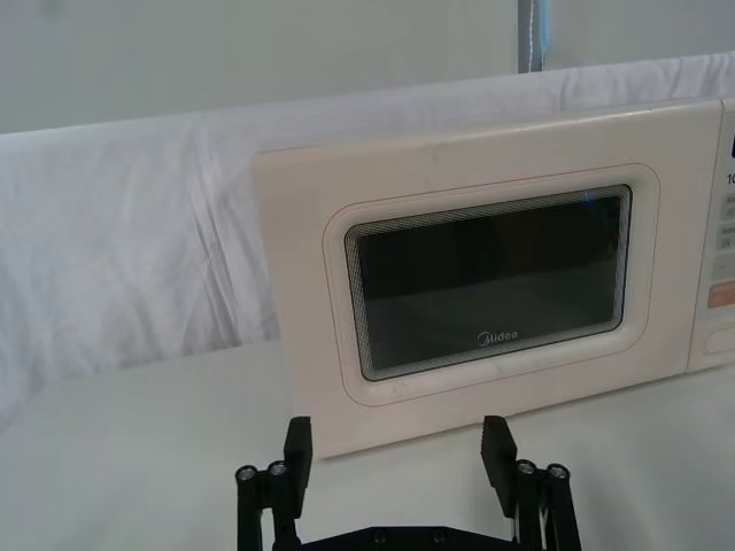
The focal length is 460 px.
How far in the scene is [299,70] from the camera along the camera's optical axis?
0.820 metres

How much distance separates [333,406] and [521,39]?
32.67 inches

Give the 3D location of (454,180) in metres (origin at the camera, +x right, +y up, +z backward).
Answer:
(0.056, 0.064, -0.312)

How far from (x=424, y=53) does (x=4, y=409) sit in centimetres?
89.7

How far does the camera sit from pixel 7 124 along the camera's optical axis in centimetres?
73.4

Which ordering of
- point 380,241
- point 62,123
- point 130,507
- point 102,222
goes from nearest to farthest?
point 380,241
point 130,507
point 102,222
point 62,123

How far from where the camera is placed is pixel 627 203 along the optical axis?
35.4 centimetres

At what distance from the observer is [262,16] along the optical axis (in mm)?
785

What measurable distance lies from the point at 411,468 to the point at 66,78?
2.646 ft

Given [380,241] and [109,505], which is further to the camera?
[109,505]

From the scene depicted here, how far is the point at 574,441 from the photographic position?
0.379 meters

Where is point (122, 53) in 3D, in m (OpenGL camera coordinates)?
(-0.414, 0.369, -0.749)

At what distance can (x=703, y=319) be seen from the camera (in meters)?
0.407

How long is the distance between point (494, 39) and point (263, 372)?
75.2cm

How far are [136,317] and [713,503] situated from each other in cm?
66.8

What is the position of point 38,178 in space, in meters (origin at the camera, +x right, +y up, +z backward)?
(-0.421, 0.122, -0.570)

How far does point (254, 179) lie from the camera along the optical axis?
0.284 m

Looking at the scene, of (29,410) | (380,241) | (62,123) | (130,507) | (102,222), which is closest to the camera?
(380,241)

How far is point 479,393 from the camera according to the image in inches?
15.19

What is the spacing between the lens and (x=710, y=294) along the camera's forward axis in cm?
39.8

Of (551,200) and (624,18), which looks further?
(624,18)

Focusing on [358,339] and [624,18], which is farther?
[624,18]

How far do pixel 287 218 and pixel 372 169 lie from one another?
0.210 ft
